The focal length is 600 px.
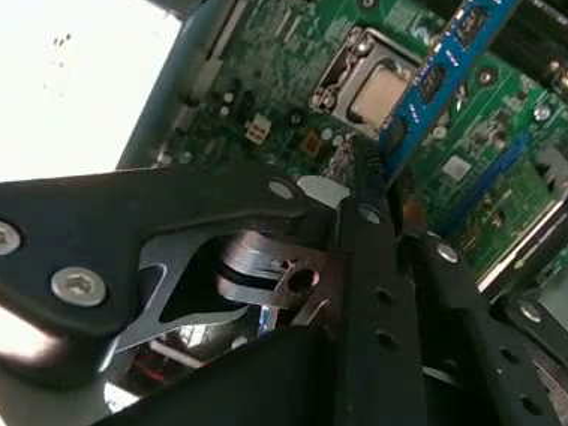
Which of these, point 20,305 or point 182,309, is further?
point 182,309

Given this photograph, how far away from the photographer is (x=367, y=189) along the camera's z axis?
13.8cm

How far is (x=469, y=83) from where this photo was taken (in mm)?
315

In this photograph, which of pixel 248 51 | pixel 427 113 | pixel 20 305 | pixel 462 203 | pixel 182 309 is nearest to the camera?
pixel 20 305

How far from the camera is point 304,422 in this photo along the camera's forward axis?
7.5cm

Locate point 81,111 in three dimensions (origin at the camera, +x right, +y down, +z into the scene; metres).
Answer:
(-0.064, -0.032, 0.194)

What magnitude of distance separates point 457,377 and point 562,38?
25.3 cm

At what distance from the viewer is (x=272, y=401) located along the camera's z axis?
76 mm

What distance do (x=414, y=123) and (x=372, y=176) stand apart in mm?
20

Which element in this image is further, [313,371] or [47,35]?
[47,35]

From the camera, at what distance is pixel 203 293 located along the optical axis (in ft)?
0.369

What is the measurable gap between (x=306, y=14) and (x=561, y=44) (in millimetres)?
131

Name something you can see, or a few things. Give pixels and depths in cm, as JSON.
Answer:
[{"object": "blue stick", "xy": [472, 12], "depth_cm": 15.0}]

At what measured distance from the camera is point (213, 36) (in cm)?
32.2

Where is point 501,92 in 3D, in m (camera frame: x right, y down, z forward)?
(0.118, -0.066, 0.316)

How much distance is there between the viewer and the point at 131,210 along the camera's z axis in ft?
0.308

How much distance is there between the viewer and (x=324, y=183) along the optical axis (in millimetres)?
141
